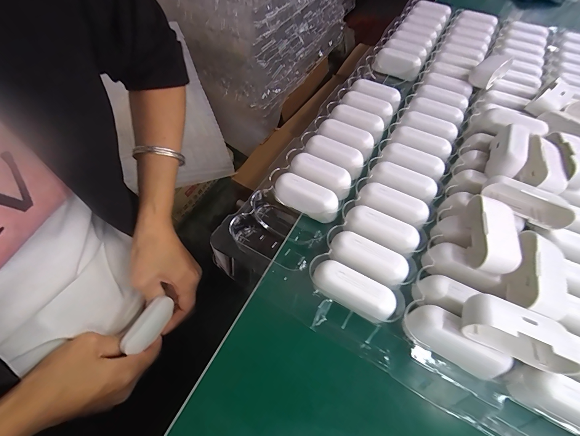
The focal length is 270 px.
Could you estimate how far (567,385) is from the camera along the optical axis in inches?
6.55

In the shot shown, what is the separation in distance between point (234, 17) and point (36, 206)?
66.8cm

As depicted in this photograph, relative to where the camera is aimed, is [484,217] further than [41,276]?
No

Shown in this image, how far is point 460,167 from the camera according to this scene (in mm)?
266

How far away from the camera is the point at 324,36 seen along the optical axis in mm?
984

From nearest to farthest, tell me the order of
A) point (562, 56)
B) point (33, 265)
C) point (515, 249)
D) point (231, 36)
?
point (515, 249)
point (33, 265)
point (562, 56)
point (231, 36)

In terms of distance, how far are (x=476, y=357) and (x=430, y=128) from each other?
22.3 cm

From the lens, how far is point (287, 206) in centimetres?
26.2

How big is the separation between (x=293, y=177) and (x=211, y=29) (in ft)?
2.180

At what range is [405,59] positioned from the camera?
37.5cm

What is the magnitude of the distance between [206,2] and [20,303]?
727mm

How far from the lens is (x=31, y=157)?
17.6cm

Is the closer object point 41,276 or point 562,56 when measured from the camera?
point 41,276

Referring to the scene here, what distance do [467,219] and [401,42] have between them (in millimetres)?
303

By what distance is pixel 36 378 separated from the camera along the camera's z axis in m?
0.226

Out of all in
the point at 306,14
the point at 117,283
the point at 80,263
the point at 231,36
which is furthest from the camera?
the point at 306,14

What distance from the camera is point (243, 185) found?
27.78 inches

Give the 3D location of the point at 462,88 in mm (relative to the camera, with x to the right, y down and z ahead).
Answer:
(210, -157, 331)

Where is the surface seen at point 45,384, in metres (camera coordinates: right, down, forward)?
(-0.204, 0.139, 0.226)

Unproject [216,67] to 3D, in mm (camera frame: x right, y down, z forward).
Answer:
(-228, -466, 840)

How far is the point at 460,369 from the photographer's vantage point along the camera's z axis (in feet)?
0.624

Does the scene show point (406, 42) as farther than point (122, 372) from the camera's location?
Yes

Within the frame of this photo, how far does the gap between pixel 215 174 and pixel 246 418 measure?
57.8 centimetres
